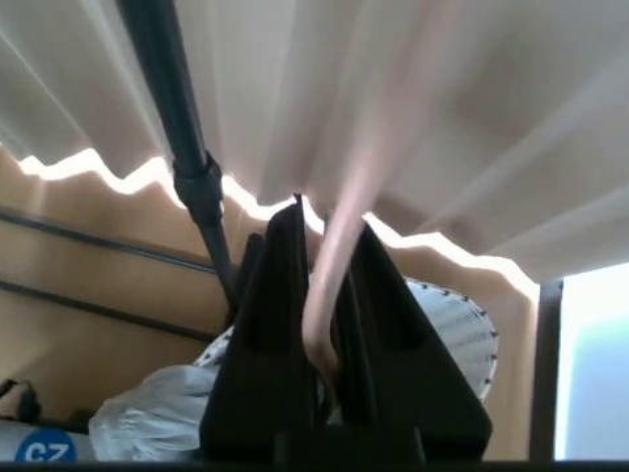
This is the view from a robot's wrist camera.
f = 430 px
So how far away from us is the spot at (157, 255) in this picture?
39.3 in
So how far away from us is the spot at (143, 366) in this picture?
37.1 in
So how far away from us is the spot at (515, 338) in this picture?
43.3 in
